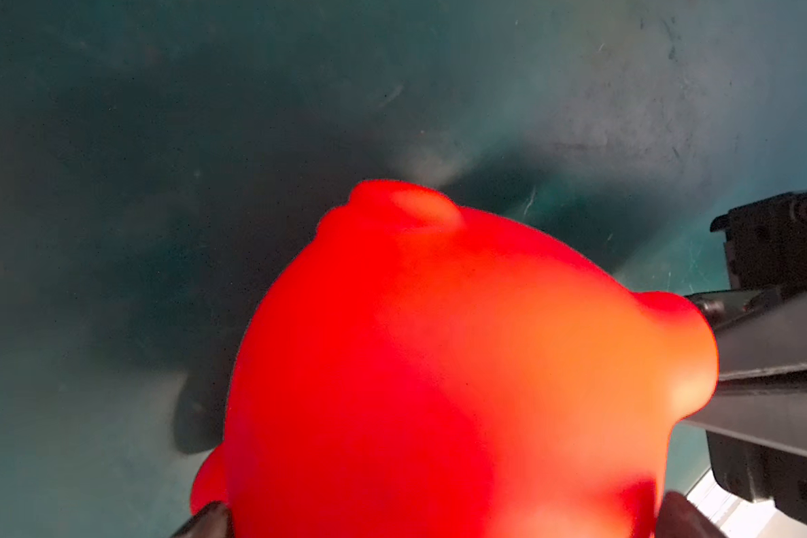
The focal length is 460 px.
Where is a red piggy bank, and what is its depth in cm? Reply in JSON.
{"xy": [460, 394], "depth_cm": 7.9}
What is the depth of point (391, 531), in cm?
7.6
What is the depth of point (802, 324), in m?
0.136
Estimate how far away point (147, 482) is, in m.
0.138
